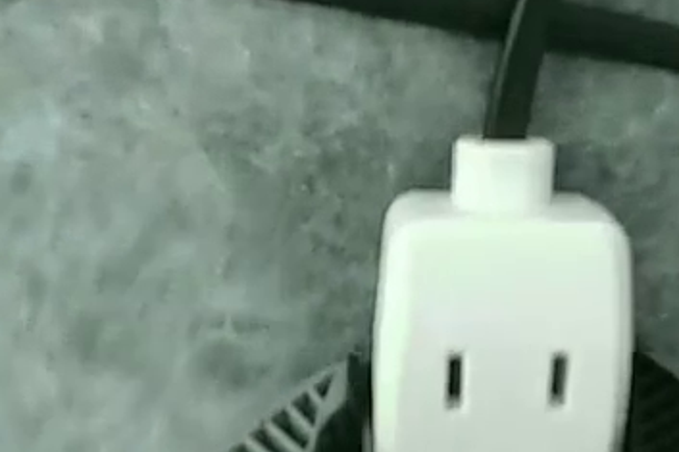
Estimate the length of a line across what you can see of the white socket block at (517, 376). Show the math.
Physical size ≈ 2.8 cm
Endpoints: (374, 372), (628, 380)
Apparent size = √((628 − 374)² + (380 − 372)²) = 254 px
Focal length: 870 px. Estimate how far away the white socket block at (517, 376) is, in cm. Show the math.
Depth = focal length × physical size / apparent size = 870 × 2.8 / 254 = 9.6 cm
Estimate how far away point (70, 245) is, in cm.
11.0
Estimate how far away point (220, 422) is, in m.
0.119
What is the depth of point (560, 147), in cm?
11.0
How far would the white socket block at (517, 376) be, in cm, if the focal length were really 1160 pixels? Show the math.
Depth = focal length × physical size / apparent size = 1160 × 2.8 / 254 = 12.8 cm
